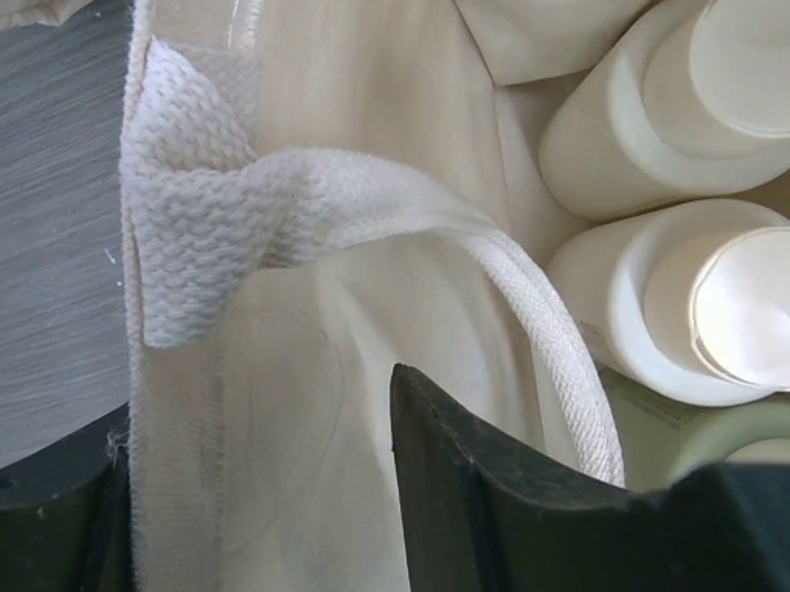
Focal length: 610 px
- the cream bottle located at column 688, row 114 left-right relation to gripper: right
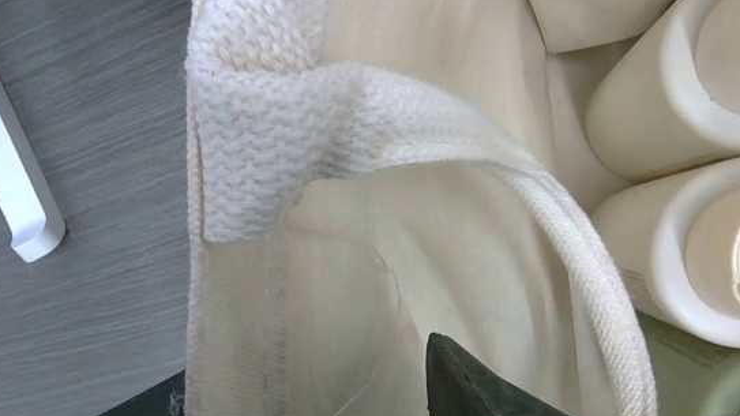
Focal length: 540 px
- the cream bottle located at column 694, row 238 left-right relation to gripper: right
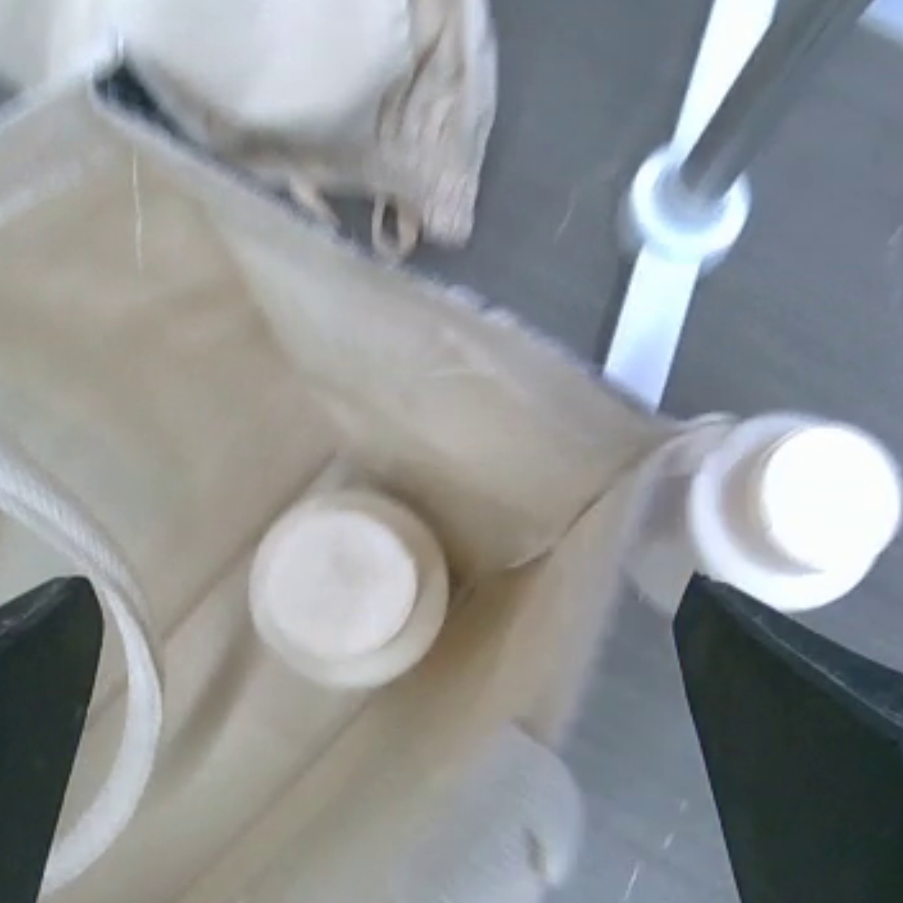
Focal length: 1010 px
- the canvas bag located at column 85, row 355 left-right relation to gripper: left
